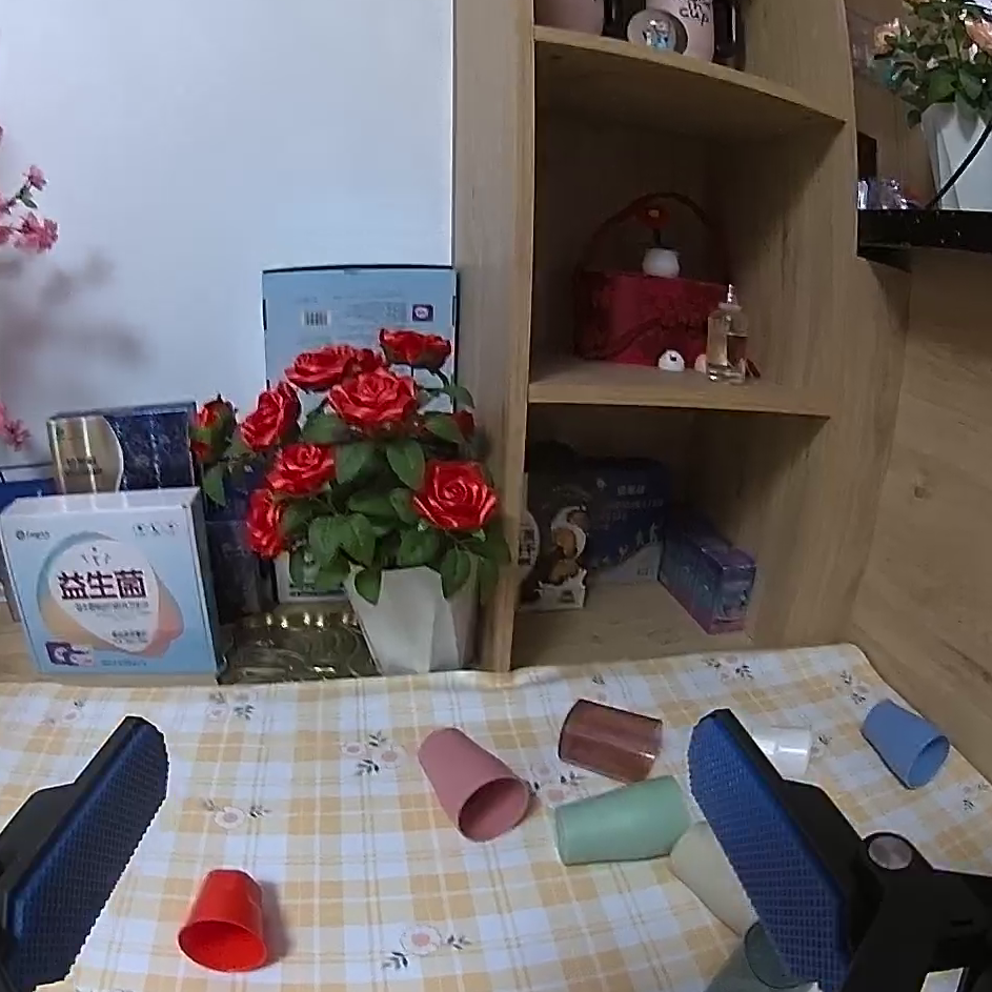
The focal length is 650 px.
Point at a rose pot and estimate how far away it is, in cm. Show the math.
Position in the image: (413, 632)
Endpoints: (360, 624), (474, 617)
Size in pixels = sqrt((474 - 360)**2 + (624 - 617)**2) = 114 px
Real size ~ 13.7 cm
Distance = focal length * real size / size in pixels = 650 * 13.7 / 114 = 78.1 cm
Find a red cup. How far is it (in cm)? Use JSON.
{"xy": [220, 931], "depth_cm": 41.8}
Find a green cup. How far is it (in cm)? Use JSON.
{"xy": [635, 823], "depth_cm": 48.6}
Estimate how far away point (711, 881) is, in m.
0.431
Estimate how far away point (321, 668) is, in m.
0.848
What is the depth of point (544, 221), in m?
0.900
